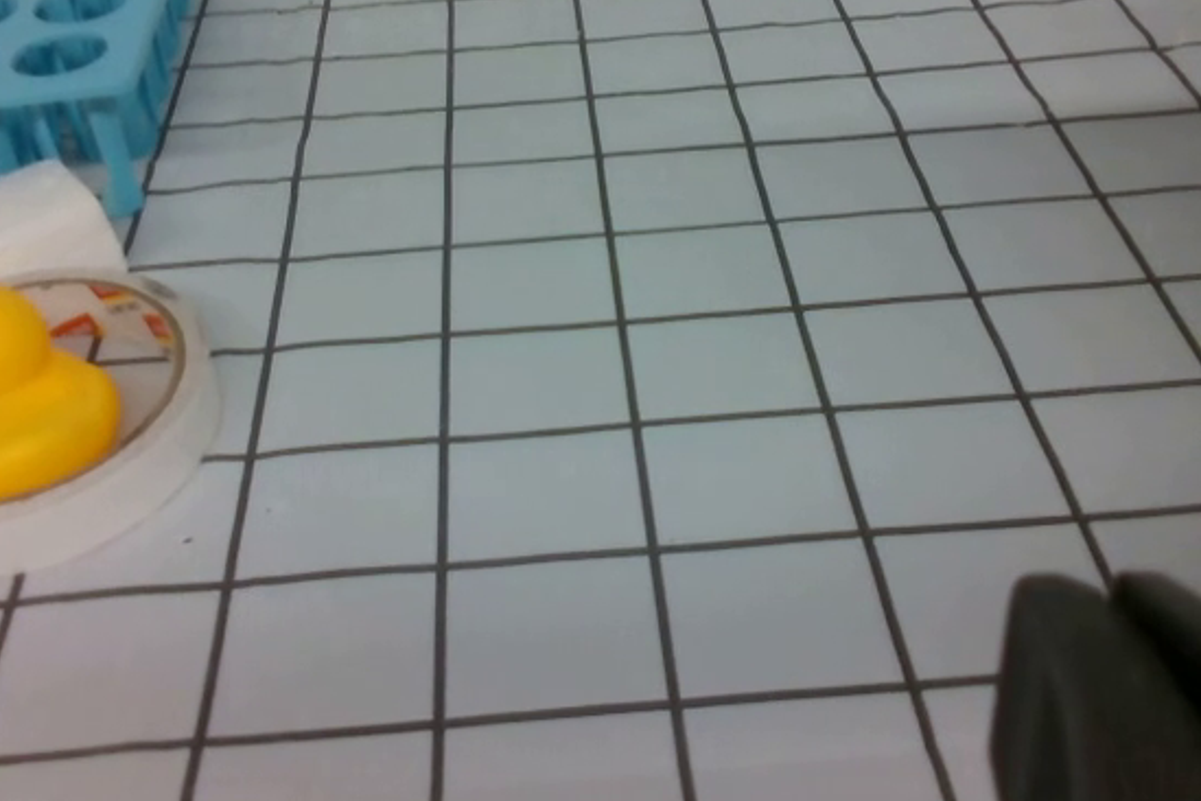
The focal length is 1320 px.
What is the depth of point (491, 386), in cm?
33.4
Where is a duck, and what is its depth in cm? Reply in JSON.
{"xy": [18, 419], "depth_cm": 29.8}
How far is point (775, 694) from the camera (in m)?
0.266
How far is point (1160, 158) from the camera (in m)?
0.397
